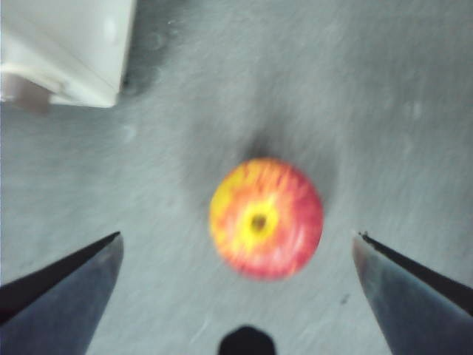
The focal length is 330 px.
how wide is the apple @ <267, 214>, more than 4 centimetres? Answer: yes
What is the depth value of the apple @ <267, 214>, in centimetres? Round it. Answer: 20
